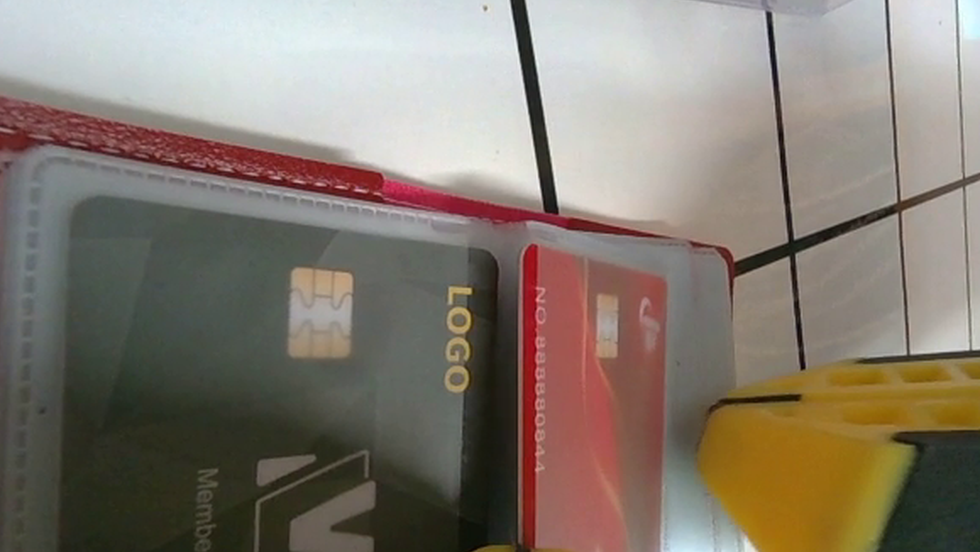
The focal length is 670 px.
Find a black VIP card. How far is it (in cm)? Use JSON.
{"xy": [275, 398], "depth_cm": 7.7}
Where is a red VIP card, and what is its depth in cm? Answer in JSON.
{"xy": [591, 322], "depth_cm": 10.9}
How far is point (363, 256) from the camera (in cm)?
8.5
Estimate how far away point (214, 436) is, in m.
0.073
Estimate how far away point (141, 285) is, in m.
0.067
